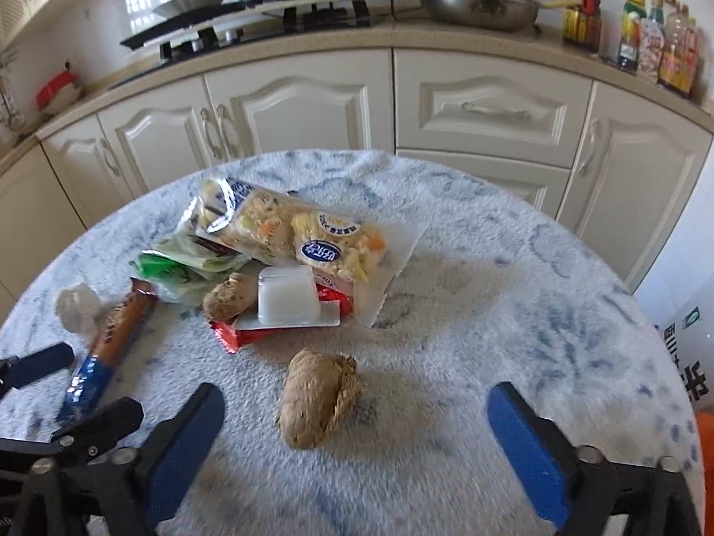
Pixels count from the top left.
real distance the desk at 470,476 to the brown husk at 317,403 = 7 centimeters
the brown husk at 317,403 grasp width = 3 centimeters
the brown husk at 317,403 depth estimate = 12 centimeters
